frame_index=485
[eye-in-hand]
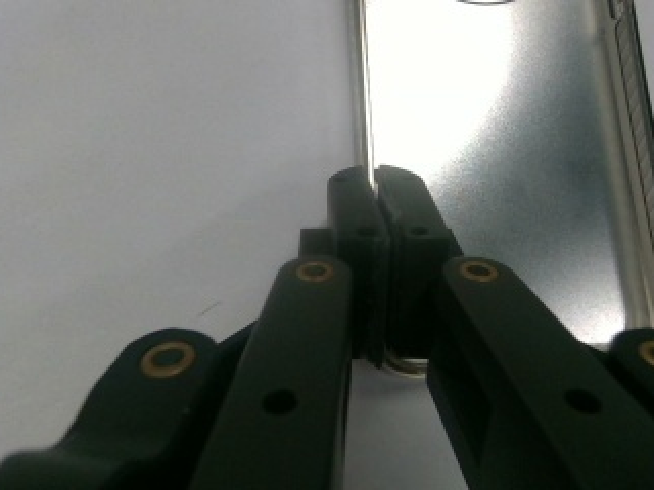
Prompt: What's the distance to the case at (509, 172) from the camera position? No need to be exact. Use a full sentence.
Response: The camera sees the case at (509, 172) at a depth of 12 cm.

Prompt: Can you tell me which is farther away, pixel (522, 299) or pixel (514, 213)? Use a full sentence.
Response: When pixel (522, 299) and pixel (514, 213) are compared by camera distance, the farther is pixel (514, 213).

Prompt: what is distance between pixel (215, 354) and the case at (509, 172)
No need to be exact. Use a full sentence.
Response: Measured in 3D, the distance from pixel (215, 354) to the case at (509, 172) is 9 cm.

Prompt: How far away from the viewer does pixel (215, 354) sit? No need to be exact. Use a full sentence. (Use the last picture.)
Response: The distance between the camera and pixel (215, 354) comes out to 7 cm.

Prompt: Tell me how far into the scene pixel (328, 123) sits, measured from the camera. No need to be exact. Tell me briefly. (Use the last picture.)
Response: The camera sees pixel (328, 123) at a depth of 12 cm.

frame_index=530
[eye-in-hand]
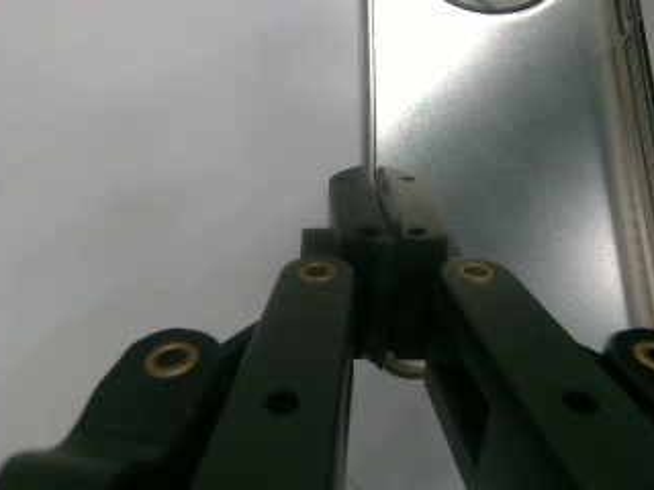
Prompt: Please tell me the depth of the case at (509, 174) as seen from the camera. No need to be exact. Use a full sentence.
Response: The range from the camera to the case at (509, 174) is 15 cm.

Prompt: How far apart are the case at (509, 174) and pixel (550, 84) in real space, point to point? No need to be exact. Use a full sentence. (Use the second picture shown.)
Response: The straight-line distance between the case at (509, 174) and pixel (550, 84) is 5 cm.

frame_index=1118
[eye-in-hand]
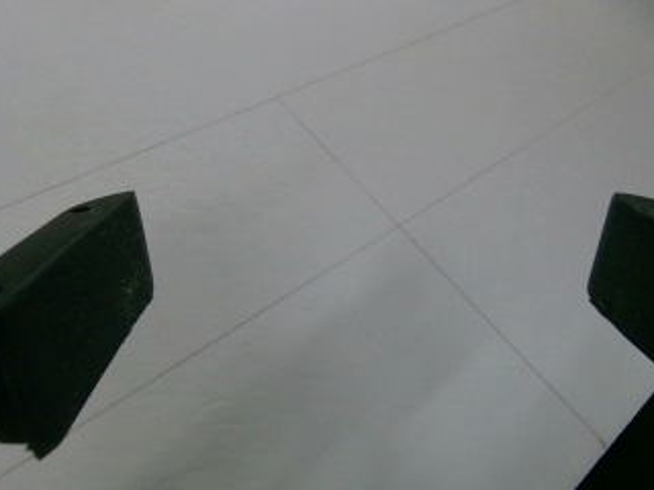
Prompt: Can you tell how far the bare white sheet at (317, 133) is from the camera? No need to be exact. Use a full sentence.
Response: The estimated depth of the bare white sheet at (317, 133) from the camera is 21 cm.

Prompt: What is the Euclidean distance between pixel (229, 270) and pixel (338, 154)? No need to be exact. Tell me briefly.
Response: The straight-line distance between pixel (229, 270) and pixel (338, 154) is 8 cm.

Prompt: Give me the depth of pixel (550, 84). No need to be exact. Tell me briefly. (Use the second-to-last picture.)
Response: The z-distance from the camera to pixel (550, 84) is 16 cm.

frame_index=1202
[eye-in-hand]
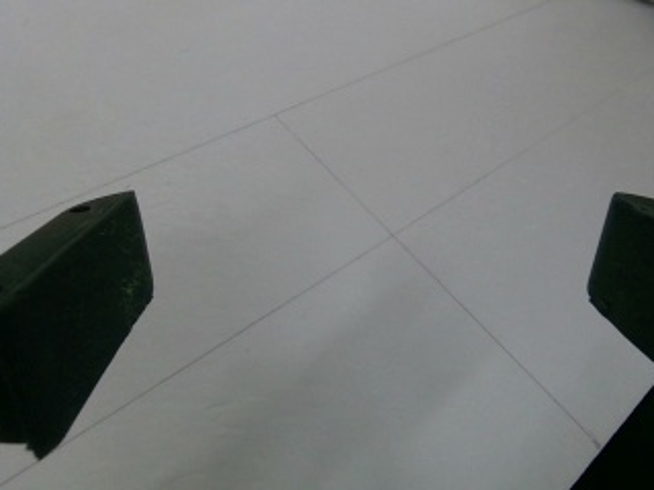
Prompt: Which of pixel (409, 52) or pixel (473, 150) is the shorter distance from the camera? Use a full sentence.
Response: Looking at pixel (409, 52) and pixel (473, 150), what sits nearer the lens is pixel (473, 150).

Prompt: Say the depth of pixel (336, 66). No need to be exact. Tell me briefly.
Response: Measured from the camera, pixel (336, 66) is 26 cm away.

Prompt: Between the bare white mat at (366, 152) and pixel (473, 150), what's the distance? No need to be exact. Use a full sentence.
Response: The real-world distance between the bare white mat at (366, 152) and pixel (473, 150) is approximately 6 cm.

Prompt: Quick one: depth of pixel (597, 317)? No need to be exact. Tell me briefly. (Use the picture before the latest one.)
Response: In camera coordinates, pixel (597, 317) has a depth of 17 cm.

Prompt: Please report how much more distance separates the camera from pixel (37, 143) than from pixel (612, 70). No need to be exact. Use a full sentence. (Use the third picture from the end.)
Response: Along the viewing axis, pixel (37, 143) lies beyond pixel (612, 70) by 4 cm.

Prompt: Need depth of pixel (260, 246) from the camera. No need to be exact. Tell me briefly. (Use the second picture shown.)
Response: From the lens, pixel (260, 246) is about 20 cm away.

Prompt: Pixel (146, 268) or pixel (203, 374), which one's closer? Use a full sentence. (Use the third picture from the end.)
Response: Checking pixel (203, 374) against pixel (146, 268), the one with less depth is pixel (203, 374).

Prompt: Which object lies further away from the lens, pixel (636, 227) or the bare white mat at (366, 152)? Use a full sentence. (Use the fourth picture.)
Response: Seen from the camera, of pixel (636, 227) and the bare white mat at (366, 152) the further one is the bare white mat at (366, 152).

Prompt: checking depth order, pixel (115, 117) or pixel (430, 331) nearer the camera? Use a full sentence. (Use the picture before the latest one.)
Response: Of pixel (430, 331) and pixel (115, 117), the one nearer the lens is pixel (430, 331).

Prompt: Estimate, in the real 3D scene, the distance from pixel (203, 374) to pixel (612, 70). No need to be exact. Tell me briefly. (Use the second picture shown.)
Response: As the crow flies, pixel (203, 374) to pixel (612, 70) is 19 cm.

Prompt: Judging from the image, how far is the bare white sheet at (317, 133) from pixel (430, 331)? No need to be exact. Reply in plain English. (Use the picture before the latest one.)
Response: Straight-line distance, the bare white sheet at (317, 133) to pixel (430, 331): 11 cm.

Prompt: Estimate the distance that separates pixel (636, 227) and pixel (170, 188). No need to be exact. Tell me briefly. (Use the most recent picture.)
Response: The estimated distance from pixel (170, 188) to pixel (636, 227) is 18 cm.

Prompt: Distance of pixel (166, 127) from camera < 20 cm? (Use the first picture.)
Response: yes

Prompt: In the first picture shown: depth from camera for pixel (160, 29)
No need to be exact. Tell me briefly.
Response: The photo places pixel (160, 29) at a depth of 11 cm.

